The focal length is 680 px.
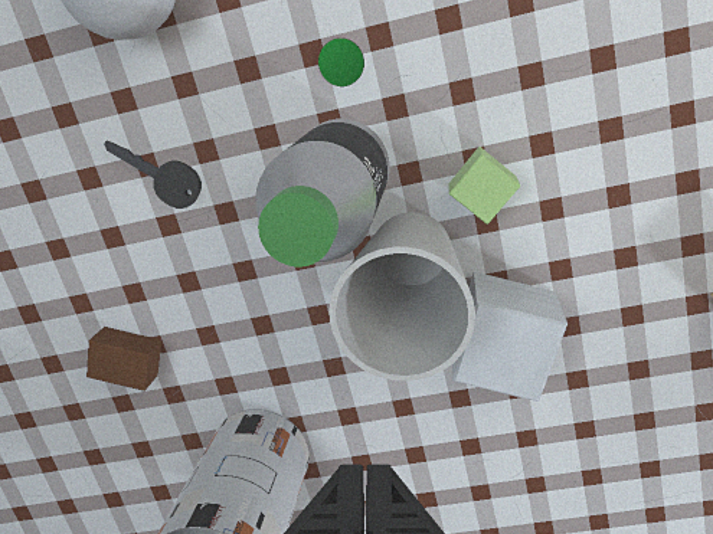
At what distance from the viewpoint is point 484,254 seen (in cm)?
39.6

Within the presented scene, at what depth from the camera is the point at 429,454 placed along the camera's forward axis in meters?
0.446

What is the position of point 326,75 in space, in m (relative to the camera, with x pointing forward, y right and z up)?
(0.372, -0.016, 0.103)

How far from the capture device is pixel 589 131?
1.199ft

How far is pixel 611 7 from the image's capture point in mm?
345

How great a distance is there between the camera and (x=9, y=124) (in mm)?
406

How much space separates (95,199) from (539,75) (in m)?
0.266

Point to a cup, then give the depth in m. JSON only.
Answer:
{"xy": [404, 301], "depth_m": 0.385}

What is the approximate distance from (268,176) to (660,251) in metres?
0.231

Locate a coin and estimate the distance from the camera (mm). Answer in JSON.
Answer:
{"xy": [340, 62], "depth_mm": 369}

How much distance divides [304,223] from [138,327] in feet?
0.717

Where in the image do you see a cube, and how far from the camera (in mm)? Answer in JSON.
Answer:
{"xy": [510, 337], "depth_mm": 358}

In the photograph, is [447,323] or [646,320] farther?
[646,320]

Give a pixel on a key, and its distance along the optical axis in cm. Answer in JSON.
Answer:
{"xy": [164, 177], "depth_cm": 40.1}

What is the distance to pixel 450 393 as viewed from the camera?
42.9 cm

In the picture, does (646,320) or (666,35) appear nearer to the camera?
(666,35)

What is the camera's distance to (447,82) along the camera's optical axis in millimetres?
367

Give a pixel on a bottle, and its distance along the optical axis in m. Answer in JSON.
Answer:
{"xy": [321, 193], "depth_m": 0.274}

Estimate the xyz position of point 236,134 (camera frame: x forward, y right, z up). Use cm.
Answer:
(39.1, -6.7, 7.5)

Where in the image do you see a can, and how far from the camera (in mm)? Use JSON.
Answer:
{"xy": [226, 514], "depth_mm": 351}

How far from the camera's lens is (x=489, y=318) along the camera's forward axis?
35.6 cm

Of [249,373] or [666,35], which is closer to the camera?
[666,35]

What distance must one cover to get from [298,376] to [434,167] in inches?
6.31
